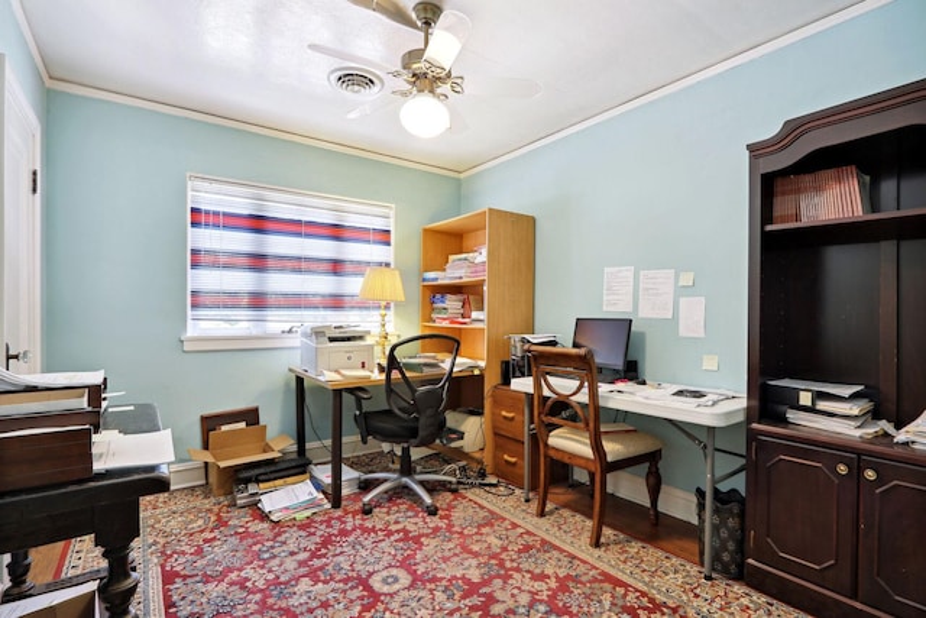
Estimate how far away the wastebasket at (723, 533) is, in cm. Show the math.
Endpoints: (732, 488), (729, 579)
Real span: about 39.5 cm
Span in the image = sqrt((732 - 729)^2 + (579 - 488)^2) = 91 px
Focal length: about 470 px
Distance = focal length * real span / span in the image = 470 * 39.5 / 91 = 204.0 cm
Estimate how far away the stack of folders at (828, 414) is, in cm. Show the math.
Endpoints: (785, 417), (879, 421)
Real span: about 36.7 cm
Span in the image = sqrt((879 - 785)^2 + (421 - 417)^2) = 94 px
Distance = focal length * real span / span in the image = 470 * 36.7 / 94 = 183.5 cm
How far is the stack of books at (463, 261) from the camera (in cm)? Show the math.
Endpoints: (444, 268), (486, 268)
Real span: about 32.7 cm
Span in the image = 486 - 444 = 42 px
Distance = focal length * real span / span in the image = 470 * 32.7 / 42 = 365.9 cm
